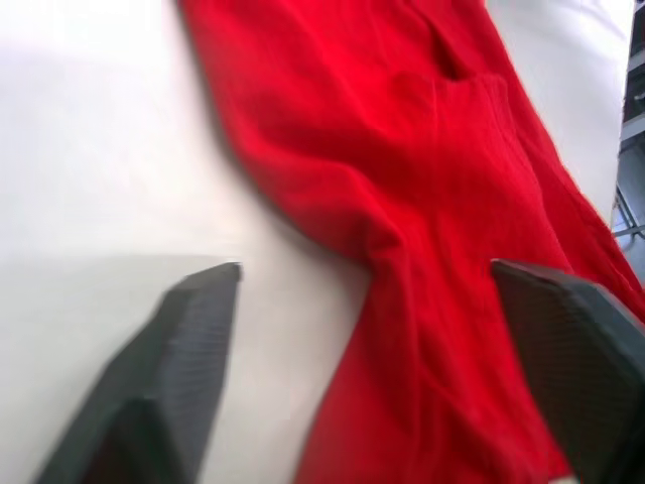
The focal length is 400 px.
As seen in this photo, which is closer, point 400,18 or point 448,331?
point 448,331

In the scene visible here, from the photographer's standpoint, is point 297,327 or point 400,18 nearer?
point 297,327

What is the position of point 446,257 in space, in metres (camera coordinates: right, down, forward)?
(0.040, 0.005, 0.127)

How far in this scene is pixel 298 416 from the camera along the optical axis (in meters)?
0.101

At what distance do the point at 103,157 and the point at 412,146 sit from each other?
91 mm

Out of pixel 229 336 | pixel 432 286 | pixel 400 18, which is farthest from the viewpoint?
pixel 400 18

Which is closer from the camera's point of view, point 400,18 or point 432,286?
point 432,286

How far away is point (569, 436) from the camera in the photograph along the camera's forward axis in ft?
0.223

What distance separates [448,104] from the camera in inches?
5.81

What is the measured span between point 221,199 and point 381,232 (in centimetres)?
4.7

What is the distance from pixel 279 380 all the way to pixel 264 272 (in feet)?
0.097

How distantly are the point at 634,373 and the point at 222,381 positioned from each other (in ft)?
0.232

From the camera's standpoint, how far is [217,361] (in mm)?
77

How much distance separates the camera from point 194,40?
0.427 ft

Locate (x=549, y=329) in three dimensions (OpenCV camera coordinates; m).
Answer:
(0.043, 0.017, 0.074)

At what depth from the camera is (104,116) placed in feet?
0.356

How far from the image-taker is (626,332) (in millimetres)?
62

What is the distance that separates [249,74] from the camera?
4.76 inches

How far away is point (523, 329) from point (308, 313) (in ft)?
0.180

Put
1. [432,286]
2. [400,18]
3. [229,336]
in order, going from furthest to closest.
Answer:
[400,18] → [432,286] → [229,336]

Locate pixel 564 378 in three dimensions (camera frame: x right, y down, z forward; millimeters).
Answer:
(44, 25, 70)

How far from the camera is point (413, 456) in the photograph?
0.096m
